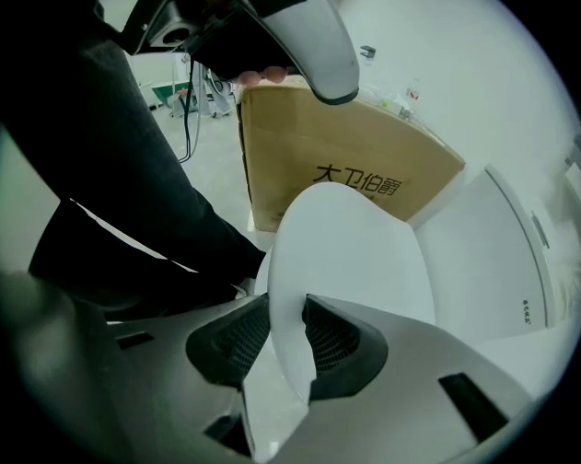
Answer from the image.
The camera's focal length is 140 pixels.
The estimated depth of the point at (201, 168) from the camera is 94.5 cm.
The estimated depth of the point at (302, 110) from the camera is 25.7 cm.
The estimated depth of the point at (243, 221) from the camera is 77.3 cm.
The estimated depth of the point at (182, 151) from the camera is 102.3 cm.
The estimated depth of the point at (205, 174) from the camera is 92.0 cm.
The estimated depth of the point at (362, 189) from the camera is 46.9 cm.
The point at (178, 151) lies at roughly 102.1 cm from the camera.
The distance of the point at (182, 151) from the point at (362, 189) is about 155.2 cm.
